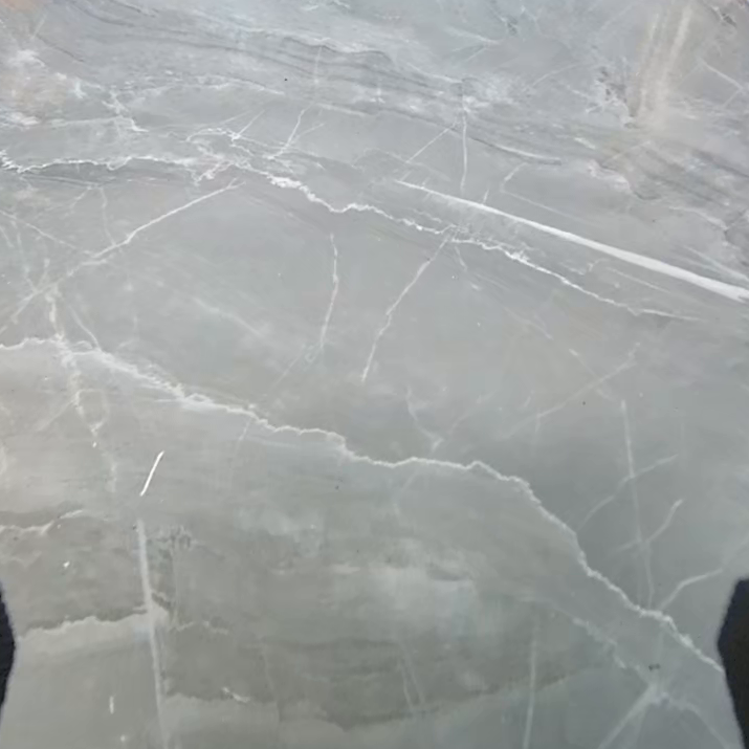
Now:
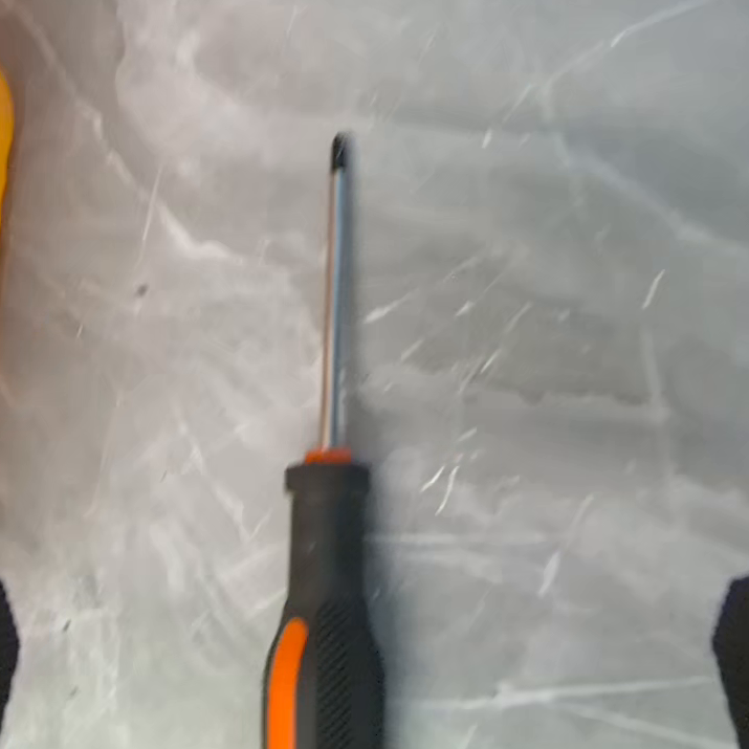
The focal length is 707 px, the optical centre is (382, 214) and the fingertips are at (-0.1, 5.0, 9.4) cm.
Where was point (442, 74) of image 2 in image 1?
out of view
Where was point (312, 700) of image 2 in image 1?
out of view
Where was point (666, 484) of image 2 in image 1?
[157, 713]
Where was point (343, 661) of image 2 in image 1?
out of view
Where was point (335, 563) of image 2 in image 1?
out of view
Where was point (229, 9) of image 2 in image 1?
out of view
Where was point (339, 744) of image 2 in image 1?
out of view
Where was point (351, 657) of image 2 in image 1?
out of view
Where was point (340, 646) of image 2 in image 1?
out of view
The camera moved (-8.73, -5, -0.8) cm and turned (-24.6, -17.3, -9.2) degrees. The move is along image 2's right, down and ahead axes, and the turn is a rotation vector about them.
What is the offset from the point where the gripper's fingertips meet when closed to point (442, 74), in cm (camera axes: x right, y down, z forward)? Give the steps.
Same point in image 1: out of view, so can't triangulate
Estimated depth ≈ 25.4 cm
Right of the camera ≈ 2.2 cm
Down from the camera ≈ -4.7 cm
Offset = (right, down, depth) − fingertips = (2.2, -4.7, 25.4) − (-0.1, 5.0, 9.4) = (2.3, -9.7, 16.0) cm
Between the fingers? no
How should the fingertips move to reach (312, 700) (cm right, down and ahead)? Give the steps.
Same point in image 1: out of view, so can't triangulate
Estimated depth ≈ 17.1 cm
Right of the camera ≈ -1.7 cm
Down from the camera ≈ 11.0 cm
Offset = (right, down, depth) − fingertips = (-1.7, 11.0, 17.1) − (-0.1, 5.0, 9.4) = (-1.6, 6.0, 7.7) cm
Between the fingers? no
